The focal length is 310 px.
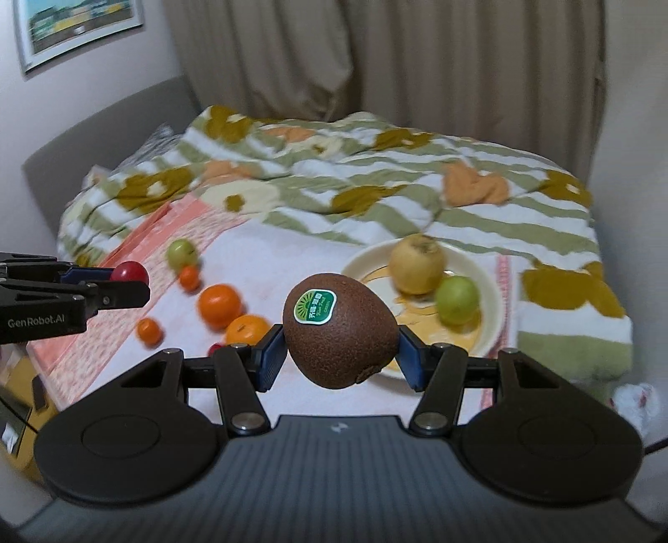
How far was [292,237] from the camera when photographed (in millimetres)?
506

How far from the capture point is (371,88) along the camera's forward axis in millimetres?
1298

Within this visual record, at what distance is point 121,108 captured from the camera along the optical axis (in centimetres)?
115.4

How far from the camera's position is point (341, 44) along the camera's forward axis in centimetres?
110.8

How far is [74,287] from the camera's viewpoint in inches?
5.00

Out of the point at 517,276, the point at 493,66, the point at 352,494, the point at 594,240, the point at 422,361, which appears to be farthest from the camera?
the point at 493,66

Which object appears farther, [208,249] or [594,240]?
[594,240]

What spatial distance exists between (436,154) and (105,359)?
1101 millimetres

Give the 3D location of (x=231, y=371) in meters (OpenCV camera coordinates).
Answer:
(-0.030, 0.033, 0.082)

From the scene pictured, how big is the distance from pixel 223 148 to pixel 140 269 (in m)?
1.101

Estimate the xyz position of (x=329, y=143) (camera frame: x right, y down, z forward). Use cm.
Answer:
(-3.2, -44.2, 116.1)

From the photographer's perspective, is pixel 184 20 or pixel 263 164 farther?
pixel 184 20

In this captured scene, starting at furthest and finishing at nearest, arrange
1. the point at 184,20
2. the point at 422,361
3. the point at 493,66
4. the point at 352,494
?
the point at 184,20 > the point at 493,66 > the point at 422,361 > the point at 352,494

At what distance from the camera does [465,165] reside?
0.913 metres

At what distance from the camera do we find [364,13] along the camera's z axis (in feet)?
3.404

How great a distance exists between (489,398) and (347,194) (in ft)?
2.317

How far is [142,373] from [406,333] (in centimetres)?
10.0

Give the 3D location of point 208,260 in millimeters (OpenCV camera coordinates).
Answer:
(-208, 7, 471)

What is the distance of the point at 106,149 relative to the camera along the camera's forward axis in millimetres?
1124

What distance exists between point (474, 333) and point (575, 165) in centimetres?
124.9

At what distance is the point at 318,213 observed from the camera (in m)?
0.869

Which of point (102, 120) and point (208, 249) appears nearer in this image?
point (208, 249)

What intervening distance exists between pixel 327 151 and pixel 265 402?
99.9 centimetres
